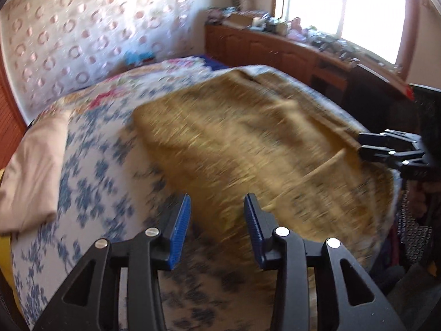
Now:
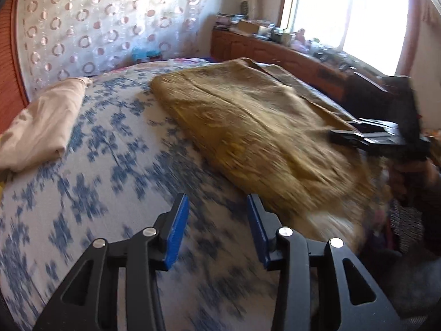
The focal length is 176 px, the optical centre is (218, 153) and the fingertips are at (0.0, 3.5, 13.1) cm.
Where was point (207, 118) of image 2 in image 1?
[191, 175]
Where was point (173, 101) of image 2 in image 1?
[155, 145]
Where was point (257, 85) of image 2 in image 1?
[251, 106]
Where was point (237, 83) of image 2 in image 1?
[229, 105]
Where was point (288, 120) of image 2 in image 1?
[288, 159]
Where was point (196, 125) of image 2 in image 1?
[181, 180]
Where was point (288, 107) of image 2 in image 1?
[287, 137]
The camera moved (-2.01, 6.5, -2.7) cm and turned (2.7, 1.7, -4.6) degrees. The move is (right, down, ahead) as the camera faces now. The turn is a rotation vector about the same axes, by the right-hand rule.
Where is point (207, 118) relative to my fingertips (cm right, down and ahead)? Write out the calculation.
Same point in image 1: (191, 175)
Lens distortion: small
Corrected for the turn = (191, 175) rotated by (-2.7, -1.7, 4.6) degrees = (183, 181)
Shift in y = 181 − 118 = 63 px
Pixels from centre = 181 − 153 = 28 px
Depth = (focal length × move down − pixels from centre × move ahead) / shift = (176 × 6.5 − 28 × (-2.7)) / 63 = (1144 − (-75.6)) / 63 = 1219.6 / 63 = 19.4 cm
Right of the camera = (x − centre x) × depth / focal length = (207 − 218) × 19.4 / 176 = -1.2 cm
Down from the camera = (y − centre y) × depth / focal length = (118 − 153) × 19.4 / 176 = -3.9 cm
Offset = (right, down, depth) − fingertips = (-1.2, -3.9, 19.4) − (0.0, 3.5, 13.1) = (-1.2, -7.4, 6.3) cm
Between the fingers? no
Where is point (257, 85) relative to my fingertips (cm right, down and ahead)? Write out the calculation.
Same point in image 1: (251, 106)
Lens distortion: too large to triangulate
Depth by eye ≈ 29.4 cm
Right of the camera ≈ 7.0 cm
Down from the camera ≈ -12.3 cm
Offset = (right, down, depth) − fingertips = (7.0, -12.3, 29.4) − (0.0, 3.5, 13.1) = (7.0, -15.8, 16.3) cm
Between the fingers? no
